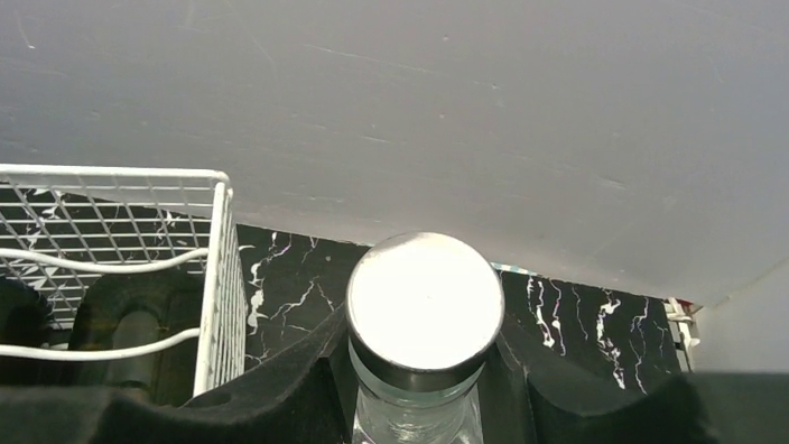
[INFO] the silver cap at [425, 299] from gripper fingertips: 3.9 centimeters
